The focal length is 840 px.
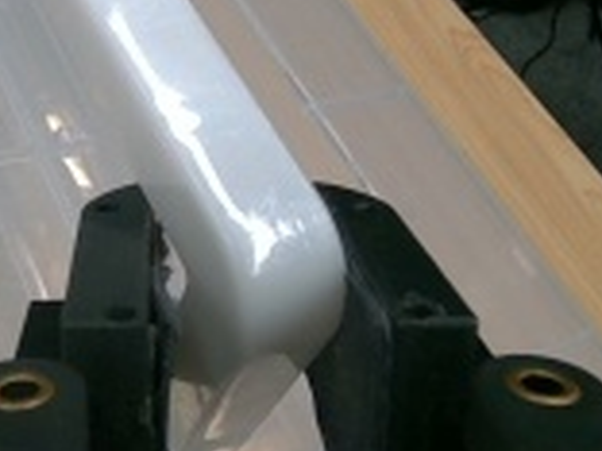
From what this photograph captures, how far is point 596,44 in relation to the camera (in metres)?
1.70

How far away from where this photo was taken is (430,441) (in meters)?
0.08

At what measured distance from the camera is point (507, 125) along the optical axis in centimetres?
47.6

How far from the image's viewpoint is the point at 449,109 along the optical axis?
0.47m

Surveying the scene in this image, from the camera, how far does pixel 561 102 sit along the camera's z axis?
1.57m

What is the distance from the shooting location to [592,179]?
0.47m

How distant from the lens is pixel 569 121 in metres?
1.55
